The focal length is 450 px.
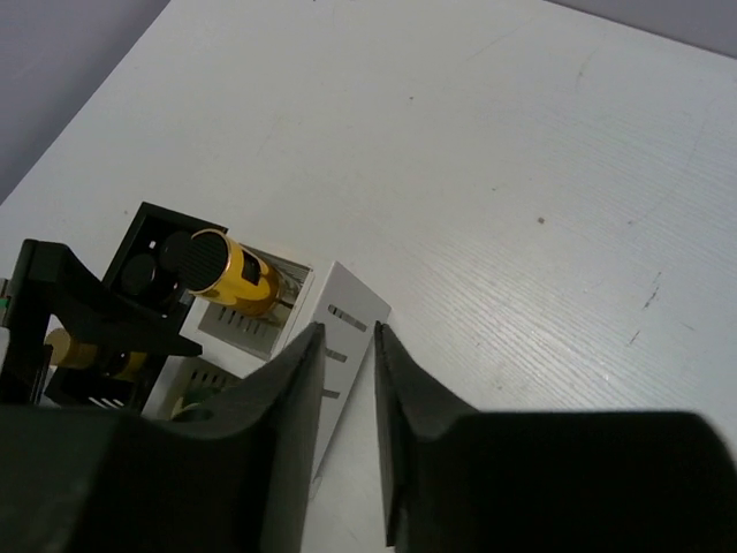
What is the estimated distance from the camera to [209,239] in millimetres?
283

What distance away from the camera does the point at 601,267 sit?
386 mm

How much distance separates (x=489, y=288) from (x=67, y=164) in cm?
67.2

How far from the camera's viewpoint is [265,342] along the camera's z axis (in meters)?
0.333

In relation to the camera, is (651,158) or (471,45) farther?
(471,45)

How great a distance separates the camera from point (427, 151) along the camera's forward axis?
0.478 meters

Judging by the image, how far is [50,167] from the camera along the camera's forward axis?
70.7 centimetres

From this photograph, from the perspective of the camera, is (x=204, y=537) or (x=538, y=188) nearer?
(x=204, y=537)

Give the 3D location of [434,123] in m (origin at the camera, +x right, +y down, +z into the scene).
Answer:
(0.071, -0.172, 0.486)

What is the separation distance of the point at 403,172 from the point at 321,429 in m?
0.272

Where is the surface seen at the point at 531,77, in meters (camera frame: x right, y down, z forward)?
(0.168, -0.213, 0.463)

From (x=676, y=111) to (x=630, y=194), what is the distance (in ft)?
0.297

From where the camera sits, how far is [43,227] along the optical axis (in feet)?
2.185

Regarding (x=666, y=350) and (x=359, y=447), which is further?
(x=359, y=447)

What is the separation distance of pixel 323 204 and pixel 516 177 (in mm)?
206

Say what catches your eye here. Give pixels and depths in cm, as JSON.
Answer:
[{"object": "black organizer", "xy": [144, 225], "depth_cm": 40.7}]

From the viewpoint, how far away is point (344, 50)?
56.5 cm

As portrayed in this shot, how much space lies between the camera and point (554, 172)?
42.5cm
